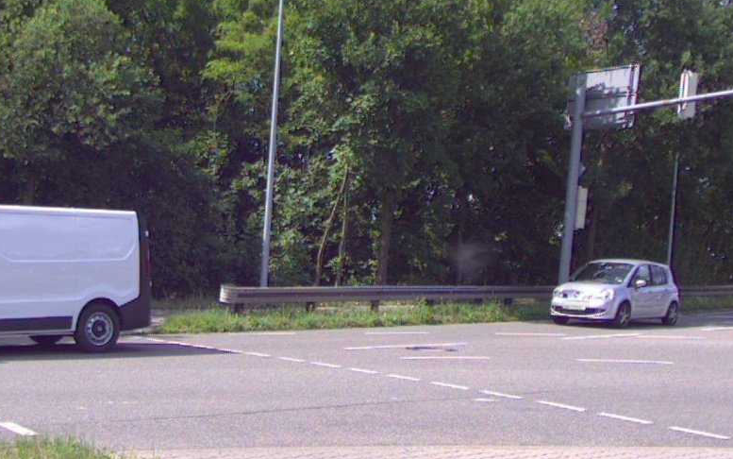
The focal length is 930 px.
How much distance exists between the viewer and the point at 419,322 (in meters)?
20.0

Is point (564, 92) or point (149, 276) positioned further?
point (564, 92)

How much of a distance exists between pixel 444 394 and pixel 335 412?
1743mm

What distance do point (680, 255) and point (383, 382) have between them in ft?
126

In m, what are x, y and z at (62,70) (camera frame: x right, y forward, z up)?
(-6.35, 18.87, 3.23)

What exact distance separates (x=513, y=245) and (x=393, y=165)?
13859 millimetres

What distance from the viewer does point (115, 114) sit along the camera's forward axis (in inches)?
742

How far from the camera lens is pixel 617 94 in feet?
89.6

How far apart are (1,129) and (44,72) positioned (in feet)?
5.35

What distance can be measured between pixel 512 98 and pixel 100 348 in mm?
19044

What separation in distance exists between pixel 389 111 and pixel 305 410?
1971cm

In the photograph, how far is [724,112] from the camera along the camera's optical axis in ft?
107

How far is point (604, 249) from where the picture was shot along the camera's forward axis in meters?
38.1

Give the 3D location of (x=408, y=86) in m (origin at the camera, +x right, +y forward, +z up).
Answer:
(0.93, 23.63, 3.37)

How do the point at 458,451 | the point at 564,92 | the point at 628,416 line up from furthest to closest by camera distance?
the point at 564,92
the point at 628,416
the point at 458,451

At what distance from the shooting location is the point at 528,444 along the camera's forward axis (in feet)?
23.9

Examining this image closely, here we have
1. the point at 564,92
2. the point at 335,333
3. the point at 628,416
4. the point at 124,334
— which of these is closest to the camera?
the point at 628,416

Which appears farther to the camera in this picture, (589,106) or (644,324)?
(589,106)

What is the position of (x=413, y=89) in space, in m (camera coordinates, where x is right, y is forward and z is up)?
(1.07, 23.39, 3.26)

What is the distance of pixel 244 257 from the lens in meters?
24.0

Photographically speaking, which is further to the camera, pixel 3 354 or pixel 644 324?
pixel 644 324

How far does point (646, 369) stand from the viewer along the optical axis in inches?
509

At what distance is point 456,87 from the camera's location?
86.6 feet
